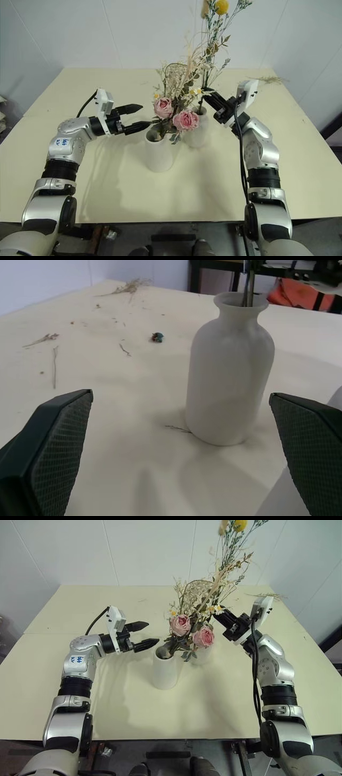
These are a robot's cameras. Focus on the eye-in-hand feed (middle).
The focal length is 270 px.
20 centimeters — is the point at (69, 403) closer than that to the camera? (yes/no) yes
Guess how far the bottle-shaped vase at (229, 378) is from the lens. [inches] Close to 8.5 inches.
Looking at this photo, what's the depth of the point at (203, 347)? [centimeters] 21.7 centimeters or so.
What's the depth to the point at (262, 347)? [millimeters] I'd say 212 millimeters.
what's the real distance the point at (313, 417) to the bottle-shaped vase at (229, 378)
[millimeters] Best guess: 140 millimeters.
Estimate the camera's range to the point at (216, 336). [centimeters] Depth: 21.1 centimeters.
